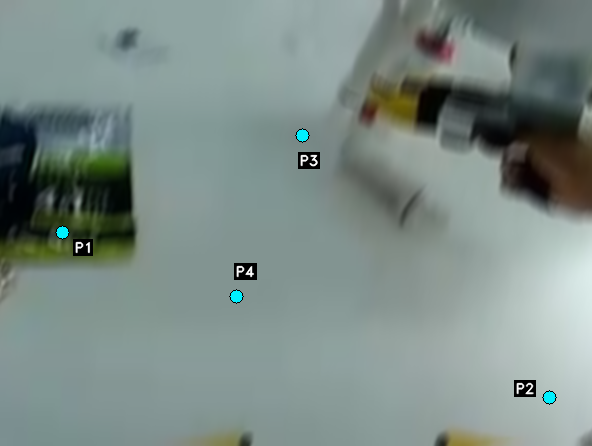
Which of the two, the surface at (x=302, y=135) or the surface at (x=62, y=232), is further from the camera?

the surface at (x=302, y=135)

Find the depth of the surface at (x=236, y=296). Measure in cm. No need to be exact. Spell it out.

twenty-seven centimetres

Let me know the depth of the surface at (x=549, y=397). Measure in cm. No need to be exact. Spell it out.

thirty centimetres

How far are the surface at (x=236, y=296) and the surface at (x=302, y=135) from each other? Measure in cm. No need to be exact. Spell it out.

twenty centimetres

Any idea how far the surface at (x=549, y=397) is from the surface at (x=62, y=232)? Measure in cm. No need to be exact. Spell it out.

thirty-nine centimetres

